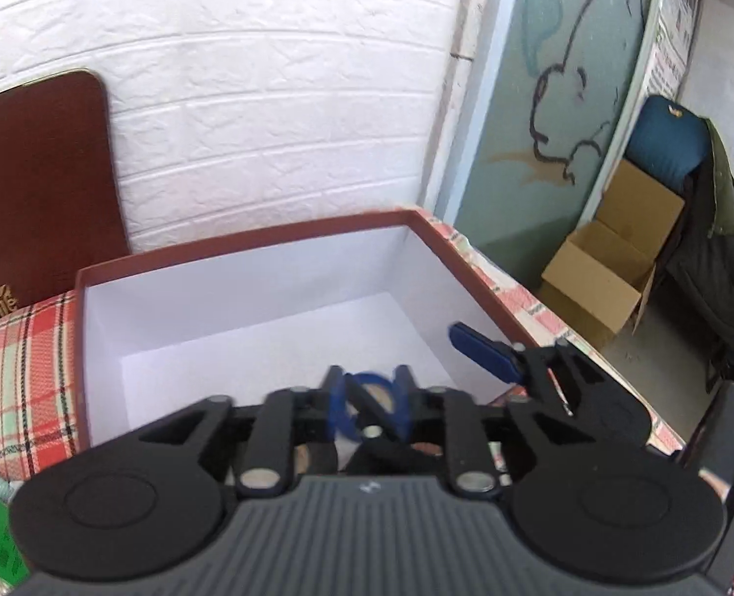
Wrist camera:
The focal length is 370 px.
distance camera the point at (221, 79)
Give it in inches. Digits only.

12.8

From the viewpoint of this shot, is the point at (185, 316) under 20 in away?

yes

Please determine whether the point at (565, 309) is closer to the camera than the point at (151, 204).

no

Report the depth value at the point at (95, 295). Give it in inches. Digits only.

8.2

In this image, is the point at (323, 108) over 25 in away from the camera?

no

What distance is there between the point at (95, 295) and the point at (323, 108)? Give it in inches. Digits only.

13.9

Please give distance of the point at (151, 204) from the point at (608, 148). Give it in inches. Digits only.

54.8

